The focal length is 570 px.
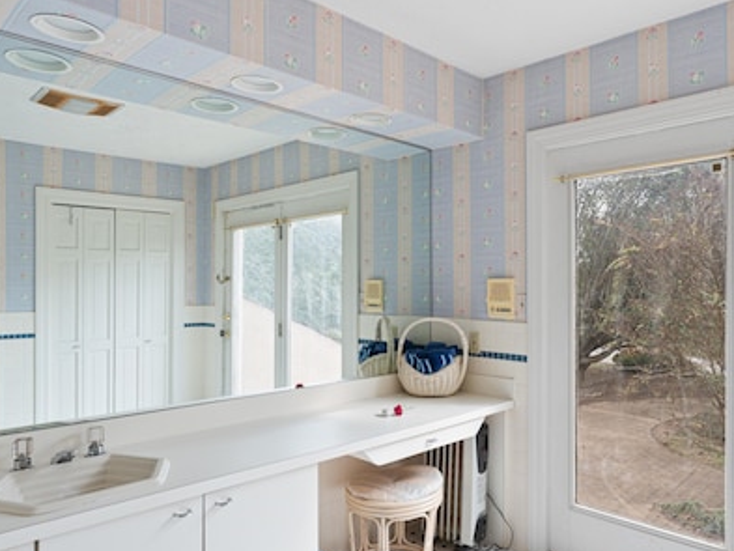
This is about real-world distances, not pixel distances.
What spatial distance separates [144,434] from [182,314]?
16.9 inches

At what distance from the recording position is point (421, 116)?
2588mm

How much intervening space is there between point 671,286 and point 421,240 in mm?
1287

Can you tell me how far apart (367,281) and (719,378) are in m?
1.61

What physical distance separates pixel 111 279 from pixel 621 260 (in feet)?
6.60

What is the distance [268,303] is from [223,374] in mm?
332

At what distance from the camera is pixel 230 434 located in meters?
2.20

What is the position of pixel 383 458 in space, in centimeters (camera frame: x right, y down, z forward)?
(8, 70, 218)

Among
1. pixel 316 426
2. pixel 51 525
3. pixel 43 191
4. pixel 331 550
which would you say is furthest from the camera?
pixel 331 550

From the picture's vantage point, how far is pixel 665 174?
226 centimetres

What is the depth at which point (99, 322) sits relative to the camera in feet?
6.52

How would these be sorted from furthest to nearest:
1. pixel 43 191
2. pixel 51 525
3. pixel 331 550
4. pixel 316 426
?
pixel 331 550, pixel 316 426, pixel 43 191, pixel 51 525

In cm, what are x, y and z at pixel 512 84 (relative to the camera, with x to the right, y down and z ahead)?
(74, -95, 277)

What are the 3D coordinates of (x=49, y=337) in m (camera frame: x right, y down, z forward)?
(-0.96, 0.19, 1.90)

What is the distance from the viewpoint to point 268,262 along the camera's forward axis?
242 cm

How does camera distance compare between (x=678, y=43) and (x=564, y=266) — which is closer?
(x=678, y=43)

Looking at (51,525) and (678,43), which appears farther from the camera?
(678,43)

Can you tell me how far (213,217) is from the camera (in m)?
2.22

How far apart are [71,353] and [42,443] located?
0.28m

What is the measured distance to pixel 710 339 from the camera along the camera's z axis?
2111 millimetres

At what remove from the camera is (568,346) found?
8.45 ft

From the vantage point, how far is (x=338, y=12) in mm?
2240
